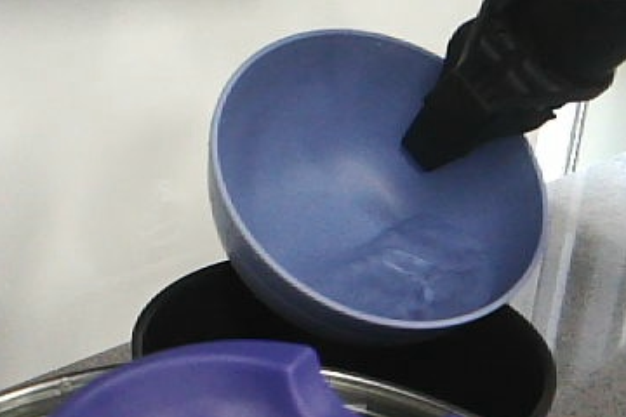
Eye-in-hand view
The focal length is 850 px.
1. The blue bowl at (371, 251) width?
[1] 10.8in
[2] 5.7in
[2]
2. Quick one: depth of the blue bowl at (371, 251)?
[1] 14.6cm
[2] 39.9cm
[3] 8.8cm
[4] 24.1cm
[2]
